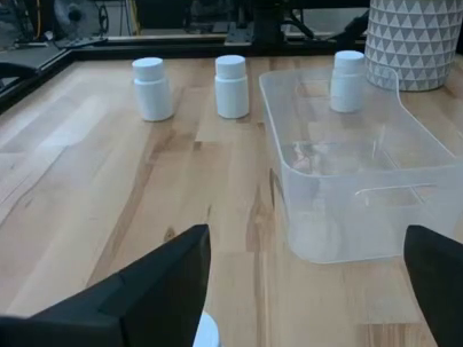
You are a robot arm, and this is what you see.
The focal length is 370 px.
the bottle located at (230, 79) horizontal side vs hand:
Left.
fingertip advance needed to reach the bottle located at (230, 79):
389 millimetres.
